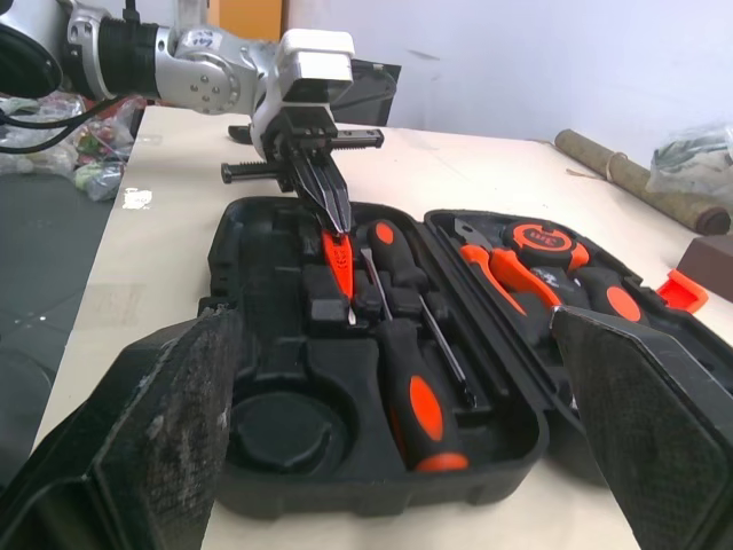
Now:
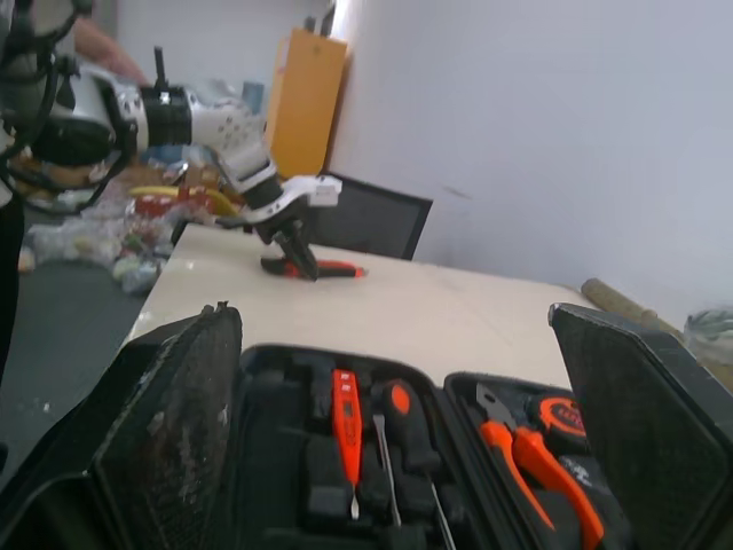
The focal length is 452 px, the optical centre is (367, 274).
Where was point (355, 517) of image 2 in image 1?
[353, 323]
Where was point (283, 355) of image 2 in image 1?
[269, 210]
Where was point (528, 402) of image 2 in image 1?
[503, 230]
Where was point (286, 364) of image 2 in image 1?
[273, 217]
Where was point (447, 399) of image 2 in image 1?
[428, 230]
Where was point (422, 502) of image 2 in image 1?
[410, 305]
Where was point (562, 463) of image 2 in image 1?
[534, 272]
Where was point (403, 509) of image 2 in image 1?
[394, 311]
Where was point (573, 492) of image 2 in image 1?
[543, 291]
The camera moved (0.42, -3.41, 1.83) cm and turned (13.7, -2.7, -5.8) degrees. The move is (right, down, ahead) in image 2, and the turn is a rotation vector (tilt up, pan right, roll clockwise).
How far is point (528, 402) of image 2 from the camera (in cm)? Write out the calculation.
Match in image 1: (503, 230)
Lens distortion: small
With the camera's turn undone = (503, 230) rotated by (-13.7, 2.7, 5.8) degrees = (526, 354)
Shift in y = 354 - 402 = -48 px
Pixels from centre = 354 - 274 = 80 px
Depth = (focal length * move down - pixels from centre * move ahead) / shift = (452 * (-3.41) - 80 * 1.83) / (-48) = (-1541.32 - 146.4) / (-48) = -1687.72 / (-48) = 35.2 cm
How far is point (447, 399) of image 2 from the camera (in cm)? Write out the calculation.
Match in image 1: (428, 230)
Lens distortion: small
With the camera's turn undone = (428, 230) rotated by (-13.7, 2.7, 5.8) degrees = (449, 346)
Shift in y = 346 - 399 = -53 px
Pixels from centre = 346 - 274 = 72 px
Depth = (focal length * move down - pixels from centre * move ahead) / shift = (452 * (-3.41) - 72 * 1.83) / (-53) = (-1541.32 - 131.76) / (-53) = -1673.08 / (-53) = 31.6 cm
